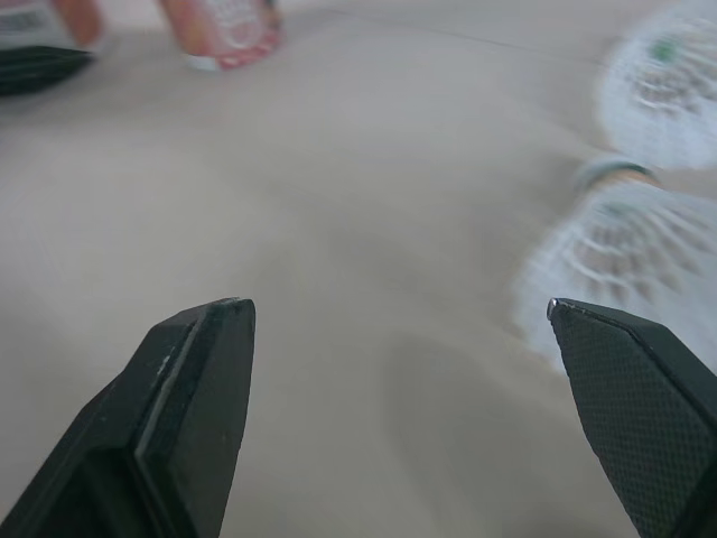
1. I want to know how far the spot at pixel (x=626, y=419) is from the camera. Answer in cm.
7.4 cm
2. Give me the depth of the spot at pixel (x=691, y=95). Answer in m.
0.199 m
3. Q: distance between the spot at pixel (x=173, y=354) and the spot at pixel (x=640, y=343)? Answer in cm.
7.6 cm
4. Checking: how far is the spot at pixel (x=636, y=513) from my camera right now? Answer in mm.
71 mm
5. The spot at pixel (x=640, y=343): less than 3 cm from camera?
no
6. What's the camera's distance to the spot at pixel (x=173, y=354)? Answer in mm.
68 mm
